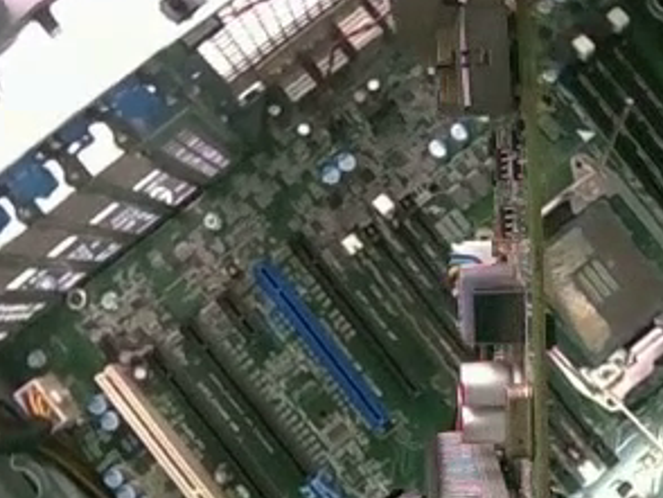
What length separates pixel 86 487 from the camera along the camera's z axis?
40.8 centimetres

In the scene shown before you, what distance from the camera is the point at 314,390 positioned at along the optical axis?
1.326ft

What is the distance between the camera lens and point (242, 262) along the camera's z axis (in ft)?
1.349

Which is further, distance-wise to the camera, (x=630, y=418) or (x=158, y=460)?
(x=158, y=460)

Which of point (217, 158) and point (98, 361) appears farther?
point (98, 361)

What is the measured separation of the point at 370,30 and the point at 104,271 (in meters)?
0.162

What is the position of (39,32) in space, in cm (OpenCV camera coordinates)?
(-13.8, -10.4, 44.4)

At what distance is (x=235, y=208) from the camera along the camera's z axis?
1.356 feet

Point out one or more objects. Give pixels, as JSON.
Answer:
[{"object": "gpu", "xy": [510, 458]}]

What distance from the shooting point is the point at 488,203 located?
40.1 centimetres

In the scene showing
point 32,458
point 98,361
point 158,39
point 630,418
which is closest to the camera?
point 158,39

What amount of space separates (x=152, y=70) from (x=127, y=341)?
153 millimetres

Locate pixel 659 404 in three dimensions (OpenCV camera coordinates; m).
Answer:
(0.149, 0.071, 0.389)

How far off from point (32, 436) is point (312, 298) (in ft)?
0.419

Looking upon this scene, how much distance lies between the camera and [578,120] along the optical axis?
0.400m

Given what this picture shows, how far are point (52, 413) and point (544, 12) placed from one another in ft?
0.920

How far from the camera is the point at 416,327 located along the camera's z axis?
0.400m

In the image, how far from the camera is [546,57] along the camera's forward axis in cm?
40.1
